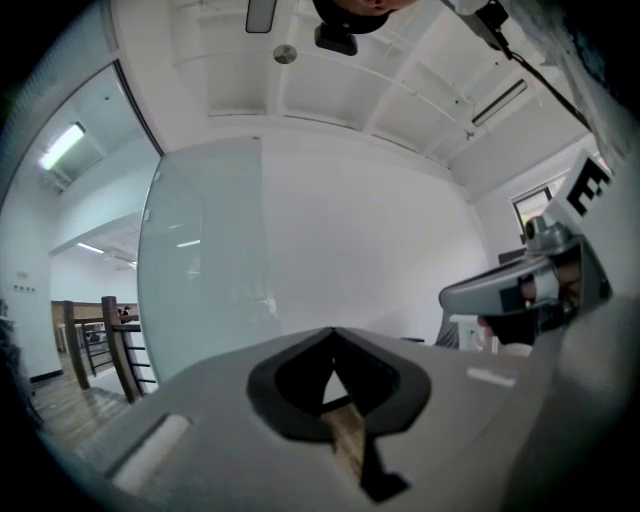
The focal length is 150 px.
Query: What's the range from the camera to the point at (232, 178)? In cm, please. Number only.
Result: 75.4
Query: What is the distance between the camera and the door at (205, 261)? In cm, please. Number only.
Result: 63.4
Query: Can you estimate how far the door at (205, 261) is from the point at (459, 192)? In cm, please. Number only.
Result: 355.5
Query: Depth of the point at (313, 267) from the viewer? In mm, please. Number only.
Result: 868
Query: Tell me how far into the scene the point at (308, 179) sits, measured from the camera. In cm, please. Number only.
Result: 101.8
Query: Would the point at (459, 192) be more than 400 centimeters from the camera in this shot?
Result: no
